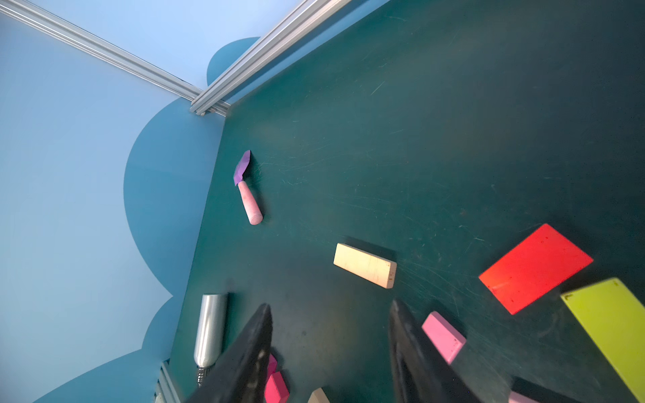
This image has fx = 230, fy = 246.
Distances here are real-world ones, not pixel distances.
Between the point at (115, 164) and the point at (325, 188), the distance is 58.8 cm.
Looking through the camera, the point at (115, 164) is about 57.8 cm away.
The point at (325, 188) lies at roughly 34.4 cm from the camera.
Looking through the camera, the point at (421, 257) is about 22.6 cm away.
